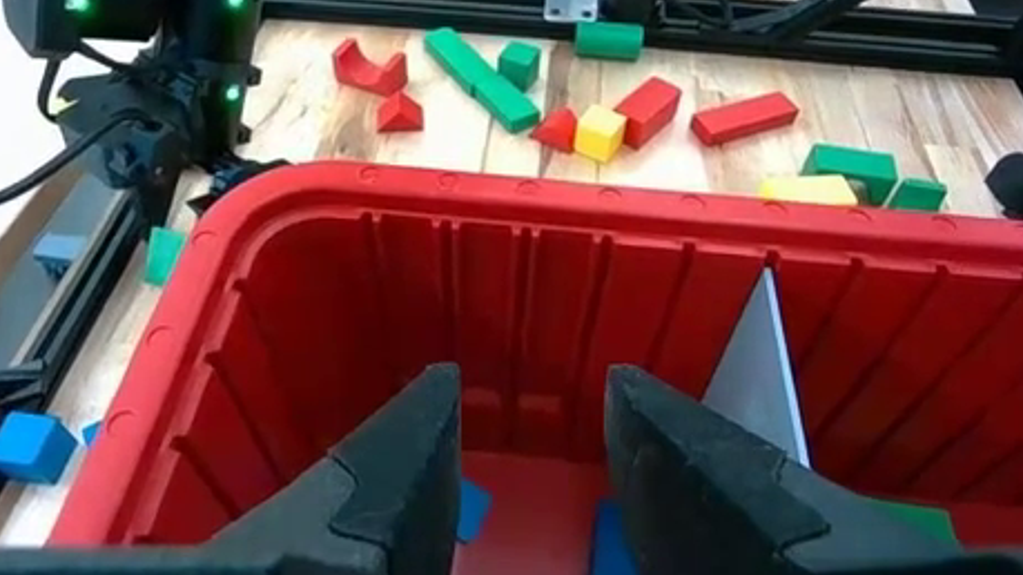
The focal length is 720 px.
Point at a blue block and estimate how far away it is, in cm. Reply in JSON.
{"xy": [32, 442], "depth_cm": 40.1}
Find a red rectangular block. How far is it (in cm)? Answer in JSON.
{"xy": [752, 117], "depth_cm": 60.6}
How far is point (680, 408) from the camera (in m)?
0.09
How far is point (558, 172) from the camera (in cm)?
58.6
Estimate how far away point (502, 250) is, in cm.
29.8
